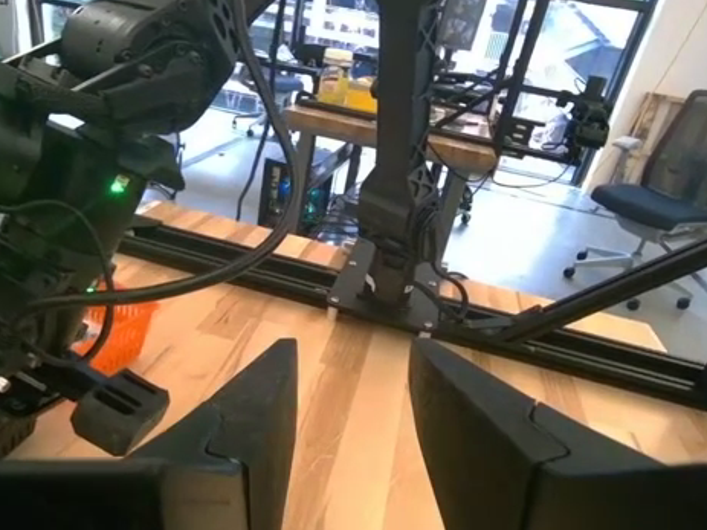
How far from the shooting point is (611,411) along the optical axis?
51.5 centimetres

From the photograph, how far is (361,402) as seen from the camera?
0.45 meters

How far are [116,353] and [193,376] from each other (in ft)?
0.23

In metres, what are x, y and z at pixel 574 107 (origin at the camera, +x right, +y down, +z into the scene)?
(0.758, -0.540, 1.761)

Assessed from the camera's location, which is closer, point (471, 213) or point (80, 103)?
point (80, 103)

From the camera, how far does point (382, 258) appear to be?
0.56m

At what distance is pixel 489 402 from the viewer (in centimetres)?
7.5

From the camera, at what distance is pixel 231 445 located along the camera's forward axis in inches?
2.33

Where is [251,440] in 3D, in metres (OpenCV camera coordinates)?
(-0.013, 0.022, 0.060)

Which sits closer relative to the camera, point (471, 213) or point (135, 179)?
point (135, 179)

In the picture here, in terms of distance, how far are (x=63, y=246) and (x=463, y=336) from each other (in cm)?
43.7

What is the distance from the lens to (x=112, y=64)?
22.5 centimetres

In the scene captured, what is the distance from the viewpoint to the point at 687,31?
348.4 centimetres

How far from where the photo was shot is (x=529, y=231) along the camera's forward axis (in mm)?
3676

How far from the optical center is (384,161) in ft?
1.63

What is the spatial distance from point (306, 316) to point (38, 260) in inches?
13.90

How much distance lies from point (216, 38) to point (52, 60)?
8.8 cm

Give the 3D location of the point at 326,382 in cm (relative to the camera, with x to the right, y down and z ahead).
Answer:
(-2.7, 11.1, 46.7)

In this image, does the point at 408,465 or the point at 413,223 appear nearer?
the point at 408,465

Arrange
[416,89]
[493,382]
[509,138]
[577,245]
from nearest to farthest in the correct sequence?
[493,382] < [416,89] < [509,138] < [577,245]

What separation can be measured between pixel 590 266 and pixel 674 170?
75.3cm

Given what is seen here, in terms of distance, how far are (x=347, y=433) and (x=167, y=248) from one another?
1.156 ft

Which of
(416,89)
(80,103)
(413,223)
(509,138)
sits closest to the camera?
(80,103)
